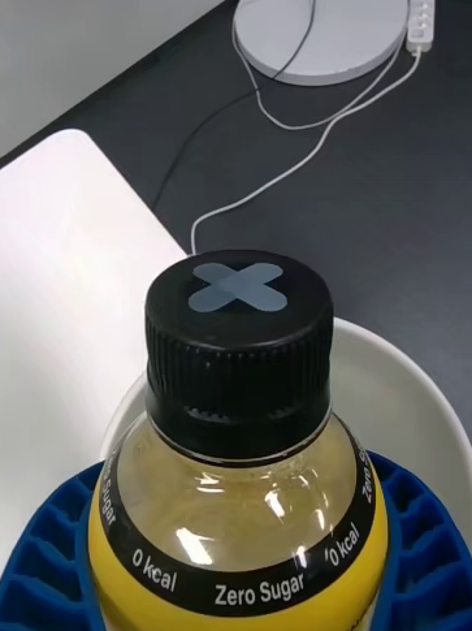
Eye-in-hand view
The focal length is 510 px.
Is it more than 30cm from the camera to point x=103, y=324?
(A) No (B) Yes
B
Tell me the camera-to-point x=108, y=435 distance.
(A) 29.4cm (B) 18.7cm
A
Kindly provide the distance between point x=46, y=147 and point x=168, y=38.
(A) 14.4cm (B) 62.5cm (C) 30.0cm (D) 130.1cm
D
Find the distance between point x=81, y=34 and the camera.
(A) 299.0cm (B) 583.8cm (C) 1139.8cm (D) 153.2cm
D
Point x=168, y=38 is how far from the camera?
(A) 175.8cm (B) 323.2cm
A
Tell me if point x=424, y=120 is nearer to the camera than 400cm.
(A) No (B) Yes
B
